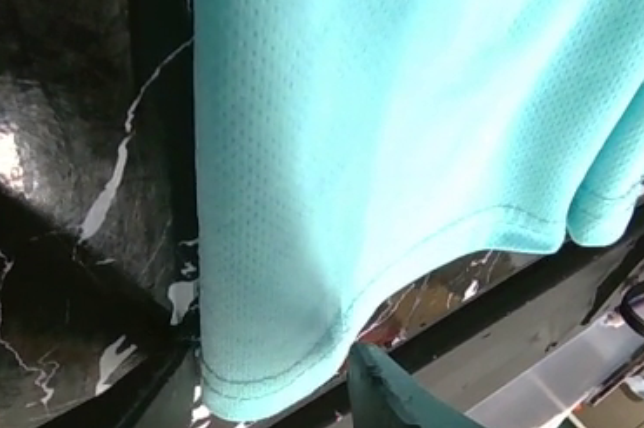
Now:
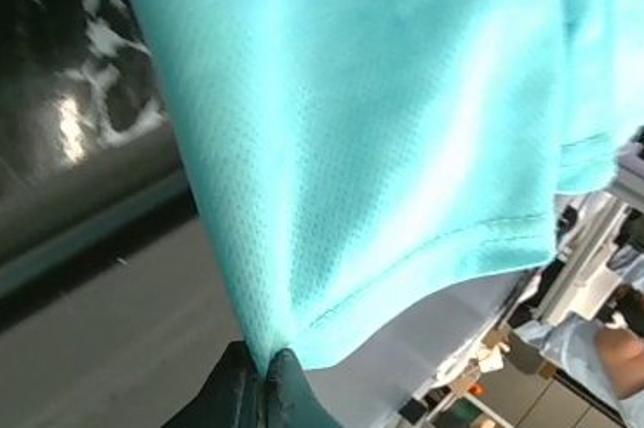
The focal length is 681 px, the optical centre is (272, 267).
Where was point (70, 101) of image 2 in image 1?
out of view
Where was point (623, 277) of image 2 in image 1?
out of view
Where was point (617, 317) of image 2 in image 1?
out of view
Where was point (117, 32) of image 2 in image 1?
hidden
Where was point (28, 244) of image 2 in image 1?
out of view
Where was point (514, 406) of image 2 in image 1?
out of view
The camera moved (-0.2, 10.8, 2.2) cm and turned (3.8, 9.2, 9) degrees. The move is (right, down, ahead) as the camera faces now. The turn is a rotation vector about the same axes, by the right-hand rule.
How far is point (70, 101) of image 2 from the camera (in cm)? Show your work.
Same point in image 1: out of view, so can't triangulate
Depth by eye ≈ 15.5 cm
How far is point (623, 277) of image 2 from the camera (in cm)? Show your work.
Same point in image 1: out of view, so can't triangulate
Depth by eye ≈ 144.0 cm
